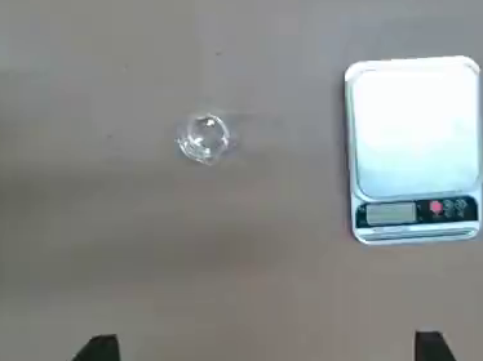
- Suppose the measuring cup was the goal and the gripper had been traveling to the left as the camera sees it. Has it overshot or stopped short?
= stopped short
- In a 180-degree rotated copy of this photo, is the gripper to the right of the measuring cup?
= no
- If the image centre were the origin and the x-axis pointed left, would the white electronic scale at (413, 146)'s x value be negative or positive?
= negative
